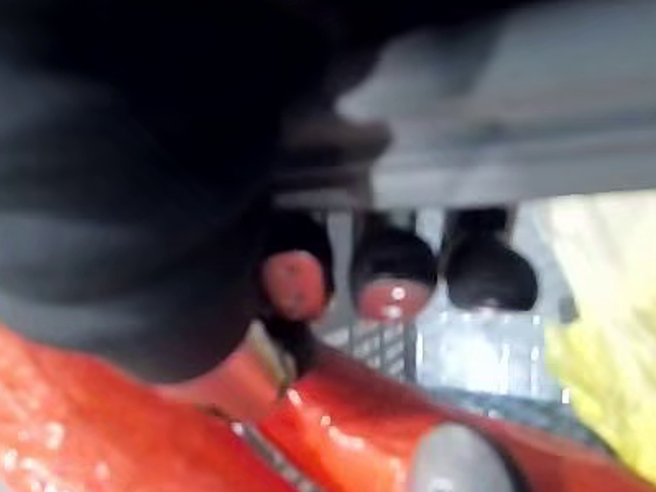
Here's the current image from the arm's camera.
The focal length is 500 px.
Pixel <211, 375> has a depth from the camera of 73 millimeters.
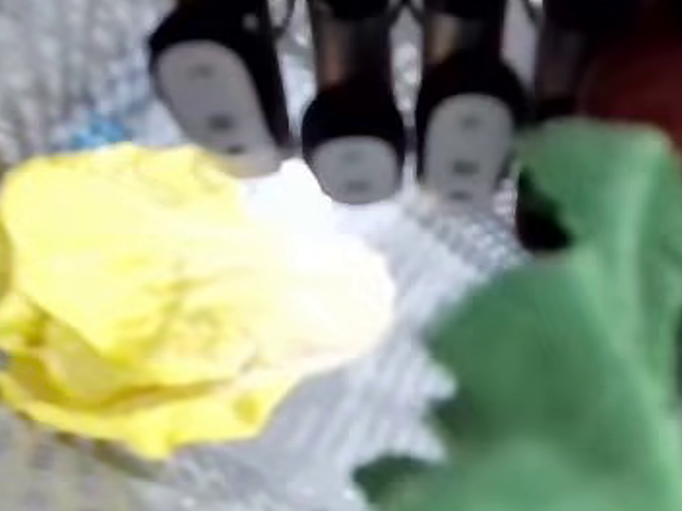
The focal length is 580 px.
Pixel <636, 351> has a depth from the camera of 63 millimeters.
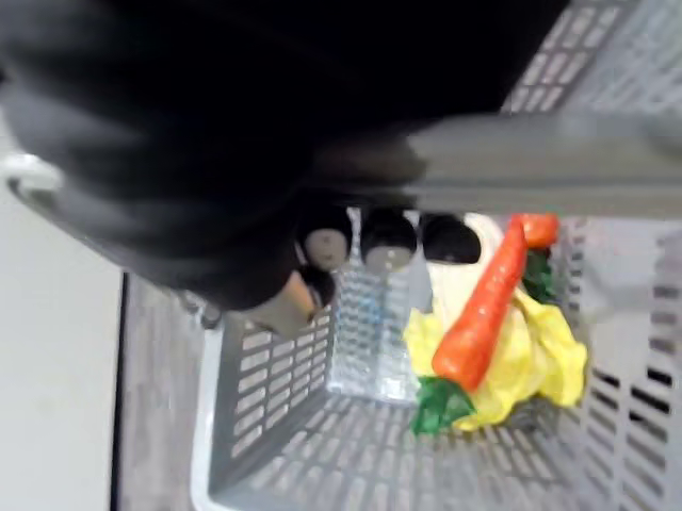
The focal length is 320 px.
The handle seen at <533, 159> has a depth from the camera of 55 millimeters.
